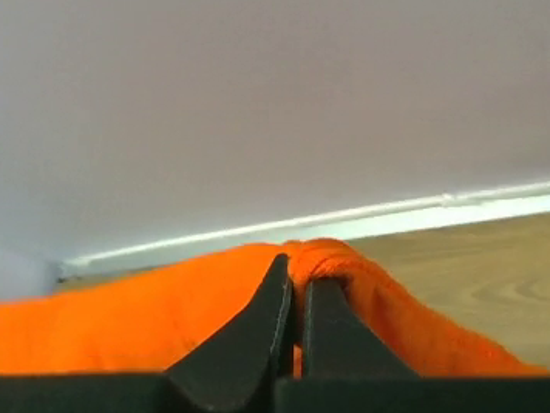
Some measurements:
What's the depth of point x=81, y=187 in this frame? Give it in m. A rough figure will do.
0.64 m
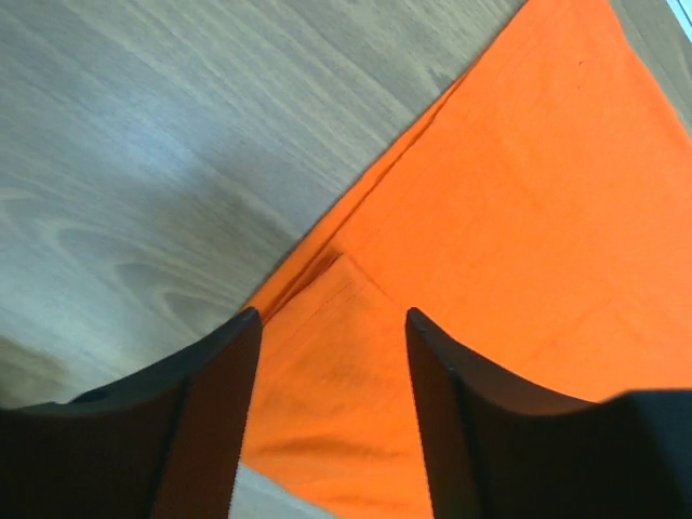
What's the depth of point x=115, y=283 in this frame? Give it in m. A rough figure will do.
0.19 m
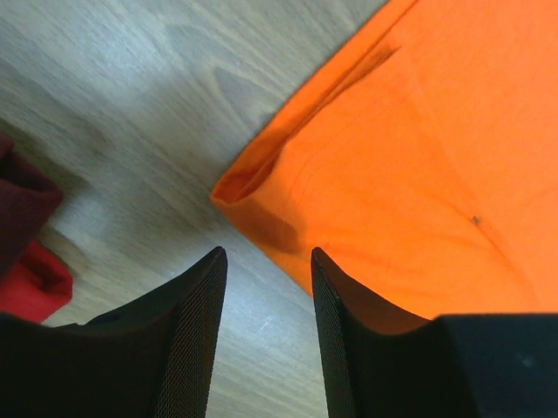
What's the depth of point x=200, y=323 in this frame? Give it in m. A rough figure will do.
0.10 m
